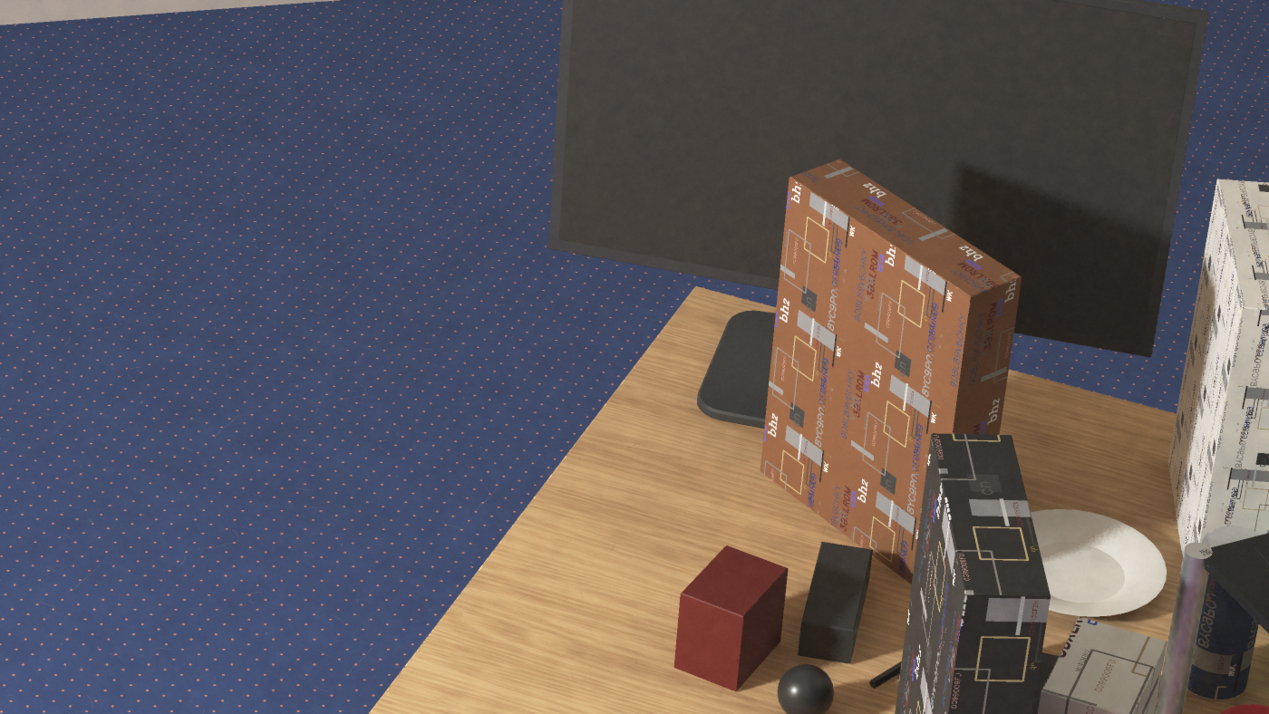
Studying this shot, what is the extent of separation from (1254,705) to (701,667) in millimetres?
421

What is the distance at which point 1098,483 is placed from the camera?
3.019 metres

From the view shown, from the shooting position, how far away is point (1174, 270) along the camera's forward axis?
4.538 m

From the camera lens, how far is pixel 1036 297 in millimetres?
3018

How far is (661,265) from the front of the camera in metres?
3.090

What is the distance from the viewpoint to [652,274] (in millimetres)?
4453

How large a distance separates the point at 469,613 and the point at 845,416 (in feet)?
1.118

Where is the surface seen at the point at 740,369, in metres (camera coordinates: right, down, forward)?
(0.091, 0.011, 3.113)

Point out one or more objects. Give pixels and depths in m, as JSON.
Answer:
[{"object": "box", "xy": [1226, 375], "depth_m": 2.785}]

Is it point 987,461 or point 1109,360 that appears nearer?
point 987,461

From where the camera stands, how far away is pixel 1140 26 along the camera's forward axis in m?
2.865

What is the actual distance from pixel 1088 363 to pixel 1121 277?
4.477ft

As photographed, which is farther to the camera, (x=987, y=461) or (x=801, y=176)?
(x=801, y=176)

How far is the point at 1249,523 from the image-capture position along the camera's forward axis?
9.332ft

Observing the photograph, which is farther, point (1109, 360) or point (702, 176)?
point (1109, 360)

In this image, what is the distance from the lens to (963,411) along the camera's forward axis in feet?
9.111

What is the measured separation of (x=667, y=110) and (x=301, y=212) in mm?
1579

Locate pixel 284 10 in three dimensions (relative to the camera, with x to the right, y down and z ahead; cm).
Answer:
(-48.1, -47.6, 497.0)
